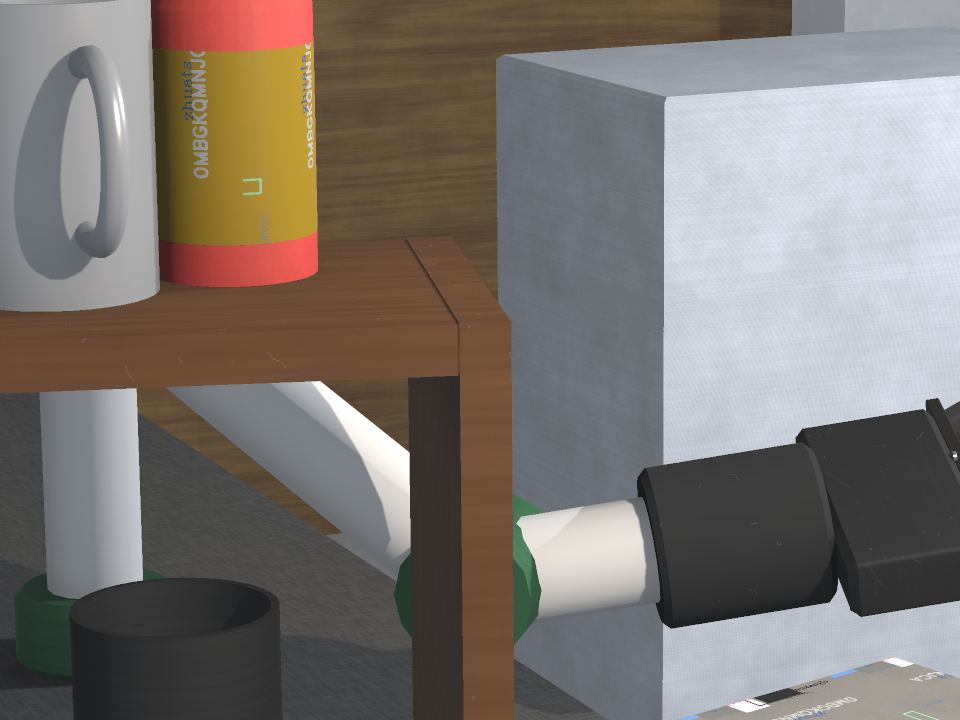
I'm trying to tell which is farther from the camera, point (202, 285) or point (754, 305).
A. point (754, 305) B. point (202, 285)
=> A
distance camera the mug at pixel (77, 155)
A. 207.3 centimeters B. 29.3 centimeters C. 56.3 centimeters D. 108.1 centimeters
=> D
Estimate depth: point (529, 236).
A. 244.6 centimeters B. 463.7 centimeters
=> A
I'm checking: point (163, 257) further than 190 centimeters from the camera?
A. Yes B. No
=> B
